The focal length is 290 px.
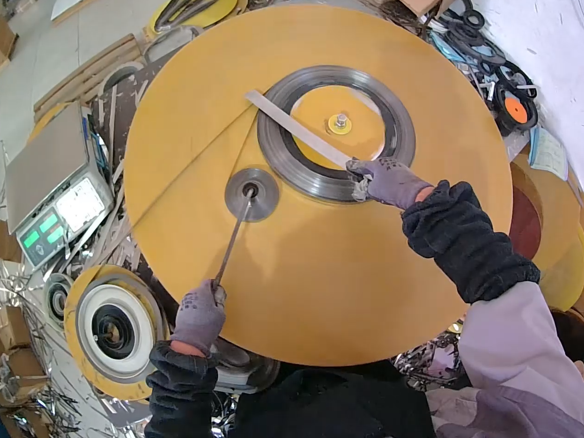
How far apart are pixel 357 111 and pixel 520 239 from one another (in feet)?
3.469

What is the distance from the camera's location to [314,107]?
0.602 metres

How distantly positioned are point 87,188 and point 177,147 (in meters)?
0.253

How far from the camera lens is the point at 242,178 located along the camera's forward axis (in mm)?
535

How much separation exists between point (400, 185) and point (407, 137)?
0.252m

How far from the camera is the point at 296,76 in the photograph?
0.589 metres

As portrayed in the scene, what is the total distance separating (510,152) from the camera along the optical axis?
683 mm

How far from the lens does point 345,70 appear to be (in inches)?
22.67

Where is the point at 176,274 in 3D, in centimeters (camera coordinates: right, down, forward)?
(-22.8, 11.1, 52.3)

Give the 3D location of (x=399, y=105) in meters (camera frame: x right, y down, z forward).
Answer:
(0.247, -0.262, 0.589)

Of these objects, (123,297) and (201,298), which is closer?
(201,298)

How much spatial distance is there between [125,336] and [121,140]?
488mm

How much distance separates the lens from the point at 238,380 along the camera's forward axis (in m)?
0.507

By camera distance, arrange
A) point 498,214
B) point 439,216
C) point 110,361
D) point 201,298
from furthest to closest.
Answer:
point 498,214
point 110,361
point 201,298
point 439,216

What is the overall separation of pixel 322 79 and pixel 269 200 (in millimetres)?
319

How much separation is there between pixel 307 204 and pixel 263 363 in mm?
331

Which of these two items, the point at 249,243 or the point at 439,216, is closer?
the point at 439,216

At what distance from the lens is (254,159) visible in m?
0.561

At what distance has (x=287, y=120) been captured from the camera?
562 millimetres

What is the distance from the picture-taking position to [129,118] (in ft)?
2.174

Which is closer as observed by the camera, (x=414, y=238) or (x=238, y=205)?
(x=414, y=238)

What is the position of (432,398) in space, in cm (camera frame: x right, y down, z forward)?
(18.9, 25.0, 30.0)

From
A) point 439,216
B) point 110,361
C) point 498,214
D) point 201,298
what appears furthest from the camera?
point 498,214
